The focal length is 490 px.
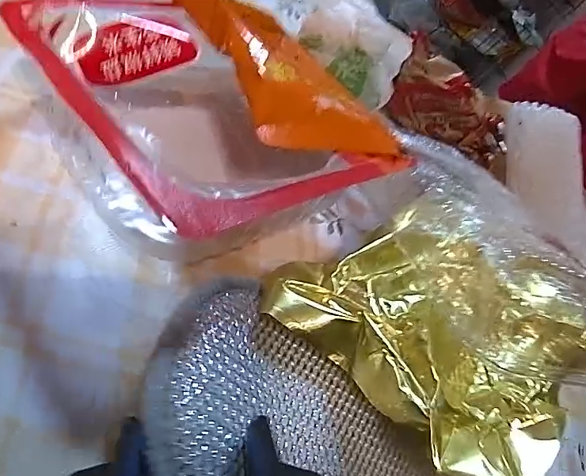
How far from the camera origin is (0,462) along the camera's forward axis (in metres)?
0.100

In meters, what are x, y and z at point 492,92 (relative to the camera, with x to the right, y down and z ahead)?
(0.644, -0.468, 1.414)

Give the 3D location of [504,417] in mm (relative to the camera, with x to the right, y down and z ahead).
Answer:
(68, 52, 135)

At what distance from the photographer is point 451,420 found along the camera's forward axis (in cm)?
13.3

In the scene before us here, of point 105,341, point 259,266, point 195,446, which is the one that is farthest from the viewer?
point 259,266

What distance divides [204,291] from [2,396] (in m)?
0.067

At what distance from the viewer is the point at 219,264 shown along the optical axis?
0.182m

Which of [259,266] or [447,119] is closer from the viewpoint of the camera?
[259,266]

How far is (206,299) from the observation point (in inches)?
5.56

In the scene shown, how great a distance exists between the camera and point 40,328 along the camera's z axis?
12.9 cm

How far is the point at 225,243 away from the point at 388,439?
0.092 m

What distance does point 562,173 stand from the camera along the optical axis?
29.1cm

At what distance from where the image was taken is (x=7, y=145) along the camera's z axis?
6.17 inches

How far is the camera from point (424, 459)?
5.88 inches

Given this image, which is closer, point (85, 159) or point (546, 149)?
point (85, 159)

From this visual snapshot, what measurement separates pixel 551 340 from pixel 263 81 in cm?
13.5

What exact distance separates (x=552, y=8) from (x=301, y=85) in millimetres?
1510

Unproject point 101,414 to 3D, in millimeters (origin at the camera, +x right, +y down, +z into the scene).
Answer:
(-54, 50, 125)

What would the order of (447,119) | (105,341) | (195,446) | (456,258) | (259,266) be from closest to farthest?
(195,446) → (105,341) → (456,258) → (259,266) → (447,119)

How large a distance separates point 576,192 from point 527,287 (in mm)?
191

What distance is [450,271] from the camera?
0.158 meters

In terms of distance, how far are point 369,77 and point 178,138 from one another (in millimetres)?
105

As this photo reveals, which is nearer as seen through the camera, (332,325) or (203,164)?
(332,325)
